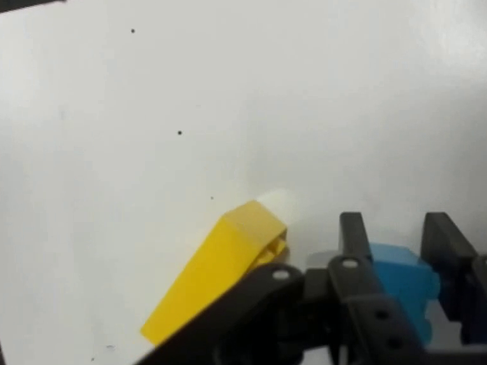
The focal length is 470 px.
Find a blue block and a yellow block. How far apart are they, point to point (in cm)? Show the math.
Blue block: at (411, 282), depth: about 15.1 cm
Yellow block: at (244, 243), depth: about 16.5 cm
Gap across the image: about 5.7 cm
Depth gap = 16.5 - 15.1 = 1.4 cm
Straight-line distance = sqrt(gap across the image^2 + depth gap^2) = sqrt(5.7^2 + 1.4^2) = 5.9 cm
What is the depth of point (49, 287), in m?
0.233
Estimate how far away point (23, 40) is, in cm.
20.5
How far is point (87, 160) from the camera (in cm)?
21.1
